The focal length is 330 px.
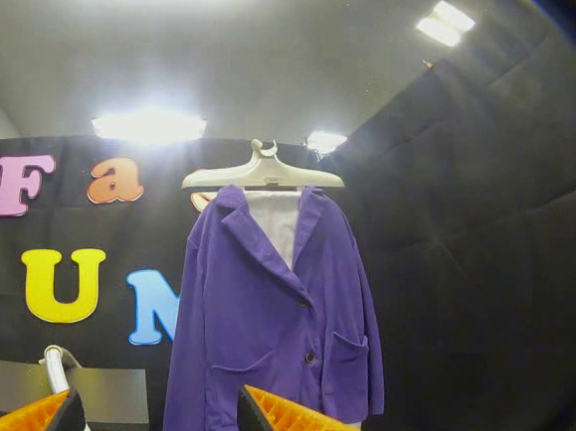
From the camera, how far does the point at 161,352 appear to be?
99.3 centimetres

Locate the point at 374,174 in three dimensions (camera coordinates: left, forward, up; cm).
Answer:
(-39.3, 140.4, 20.8)

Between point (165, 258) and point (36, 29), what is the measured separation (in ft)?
6.917

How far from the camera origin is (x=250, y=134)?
141.79 inches

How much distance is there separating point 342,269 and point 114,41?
2.373m

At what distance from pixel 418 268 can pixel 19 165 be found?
5.491 ft

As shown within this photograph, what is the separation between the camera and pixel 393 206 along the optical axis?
1.282m

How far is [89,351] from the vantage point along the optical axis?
89.2 cm

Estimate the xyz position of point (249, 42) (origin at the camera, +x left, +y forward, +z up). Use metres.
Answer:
(0.147, 2.236, 1.557)

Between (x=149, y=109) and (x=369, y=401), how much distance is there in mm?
3119

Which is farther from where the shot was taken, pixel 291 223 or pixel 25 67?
pixel 25 67

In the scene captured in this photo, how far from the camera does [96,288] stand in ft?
3.330

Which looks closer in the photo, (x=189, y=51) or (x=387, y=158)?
(x=387, y=158)

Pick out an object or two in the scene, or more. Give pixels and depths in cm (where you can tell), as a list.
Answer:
- dark grey cabinet (11, 389): 28.9 cm
- pale hanger (262, 174)
- purple jacket (274, 321): 62.3 cm

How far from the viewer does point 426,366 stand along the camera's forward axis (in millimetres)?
937

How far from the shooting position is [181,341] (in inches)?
22.67

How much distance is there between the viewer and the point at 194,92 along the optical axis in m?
2.728

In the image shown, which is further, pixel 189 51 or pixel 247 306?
pixel 189 51
